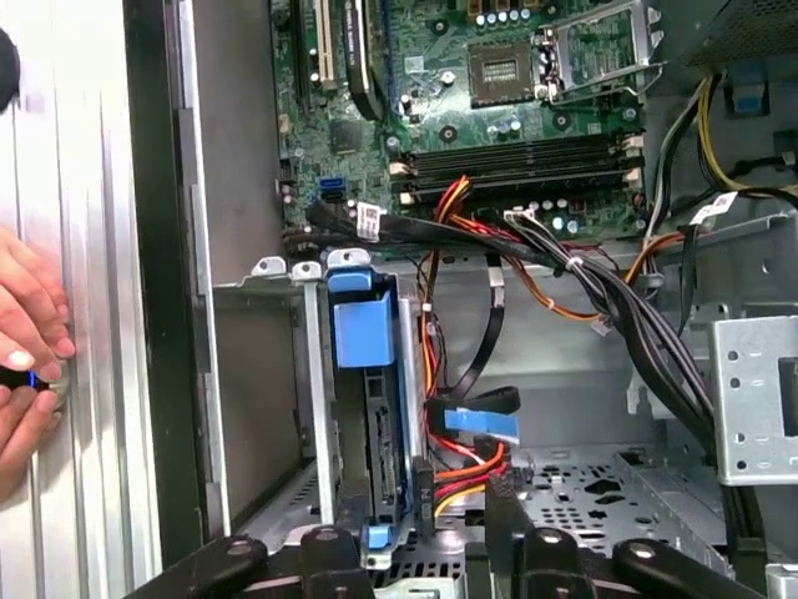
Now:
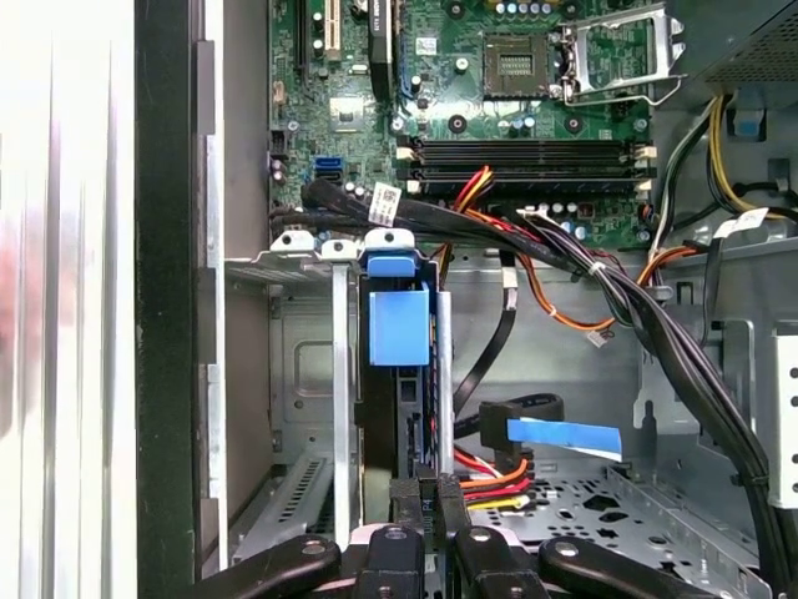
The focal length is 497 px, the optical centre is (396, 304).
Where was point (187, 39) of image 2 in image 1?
[168, 110]
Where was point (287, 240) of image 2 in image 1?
[264, 265]
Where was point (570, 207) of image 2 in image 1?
[560, 203]
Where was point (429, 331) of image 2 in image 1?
[389, 335]
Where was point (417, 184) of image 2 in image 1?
[408, 196]
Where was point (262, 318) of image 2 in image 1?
[284, 327]
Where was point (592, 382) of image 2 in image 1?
[600, 370]
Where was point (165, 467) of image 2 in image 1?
[175, 457]
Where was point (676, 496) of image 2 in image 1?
[683, 479]
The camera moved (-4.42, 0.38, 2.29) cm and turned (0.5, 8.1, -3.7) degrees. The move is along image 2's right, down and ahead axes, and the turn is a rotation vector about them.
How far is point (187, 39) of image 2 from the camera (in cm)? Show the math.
In image 1: (168, 110)
Lens distortion: small
With the camera's turn undone = (168, 110) rotated by (-0.5, -8.1, 3.7) degrees = (92, 82)
Shift in x = 92 - 187 = -95 px
Pixels from centre = 92 - 396 = -304 px
Depth = (focal length · move right - pixels from centre · move ahead) / shift = (497 · (-4.42) - (-304) · 2.29) / (-95) = (-2196.74 - (-696.16)) / (-95) = -1500.58 / (-95) = 15.8 cm
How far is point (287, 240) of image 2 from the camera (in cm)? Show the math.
In image 1: (264, 265)
Lens distortion: small
With the camera's turn undone = (264, 265) rotated by (-0.5, -8.1, 3.7) degrees = (188, 256)
Shift in x = 188 - 287 = -99 px
Pixels from centre = 188 - 396 = -208 px
Depth = (focal length · move right - pixels from centre · move ahead) / shift = (497 · (-4.42) - (-208) · 2.29) / (-99) = (-2196.74 - (-476.32)) / (-99) = -1720.42 / (-99) = 17.4 cm
